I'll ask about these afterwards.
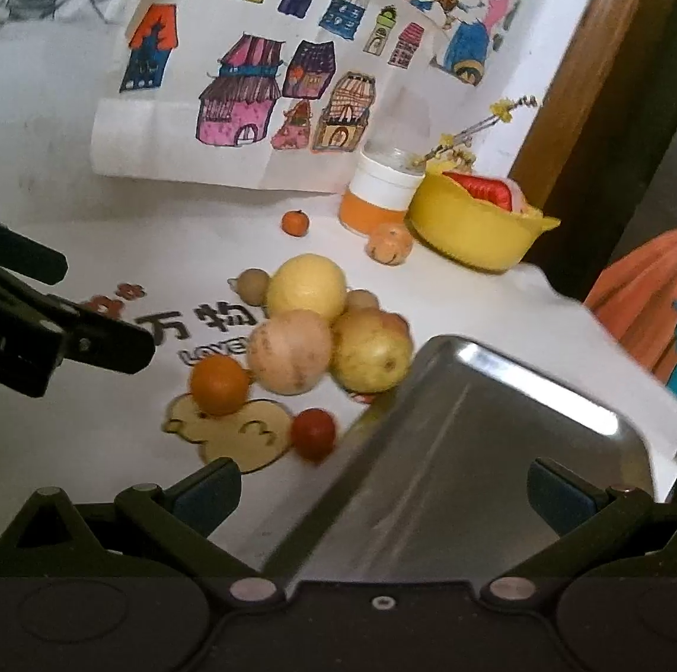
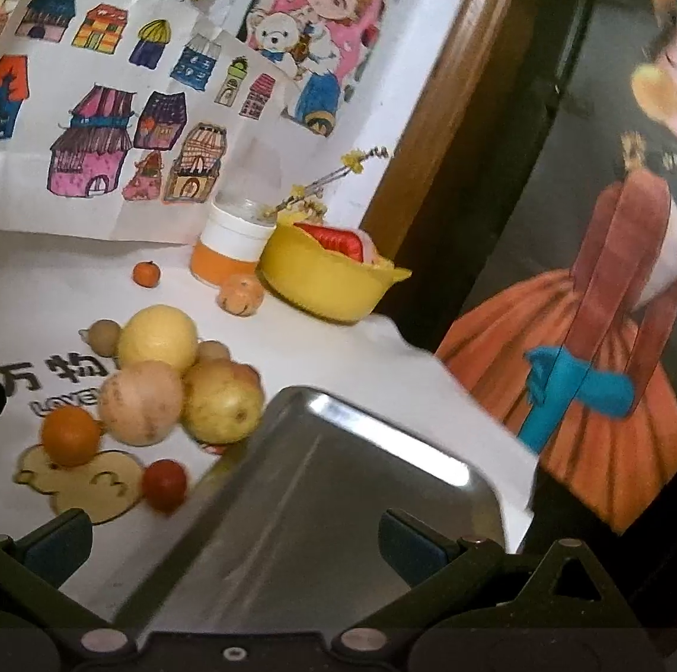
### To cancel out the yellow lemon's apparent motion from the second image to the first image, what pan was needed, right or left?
right

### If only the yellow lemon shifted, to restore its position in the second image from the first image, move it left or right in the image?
left

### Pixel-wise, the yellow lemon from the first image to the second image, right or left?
left

